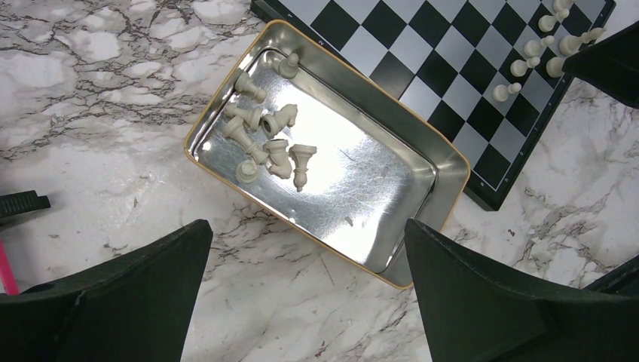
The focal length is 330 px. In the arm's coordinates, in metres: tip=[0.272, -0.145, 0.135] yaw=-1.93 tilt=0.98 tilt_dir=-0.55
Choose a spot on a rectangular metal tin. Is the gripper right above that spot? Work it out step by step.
Rectangular metal tin: at (362, 181)
Going straight down, the gripper lands at: (272, 220)
Offset right in the image ≈ 0.076 m
Offset up in the image ≈ 0.032 m
Image right, in the arm's axes = (cos(yaw), sin(yaw)) = (cos(-1.93), sin(-1.93)) = (-0.352, -0.936)
Image up, in the arm's axes = (-sin(yaw), cos(yaw)) = (0.936, -0.352)
Move = offset right × image right + offset up × image up = 0.076 × (-0.352, -0.936) + 0.032 × (0.936, -0.352) = (0.003, -0.082) m
Goal = tip + move = (0.272, -0.145) + (0.003, -0.082) = (0.275, -0.227) m
Length of the move = √(0.003² + (-0.082)²) = 0.082 m
Lined up (within 0.02 m)? 0.082 ≥ 0.02, so no
